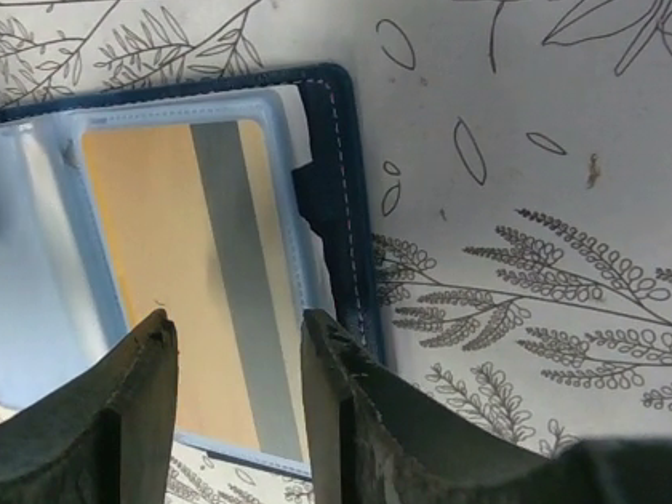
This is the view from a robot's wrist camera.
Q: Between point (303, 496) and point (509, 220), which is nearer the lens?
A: Point (509, 220).
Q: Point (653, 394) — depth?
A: 14.0 cm.
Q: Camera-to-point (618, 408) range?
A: 14.4 cm.
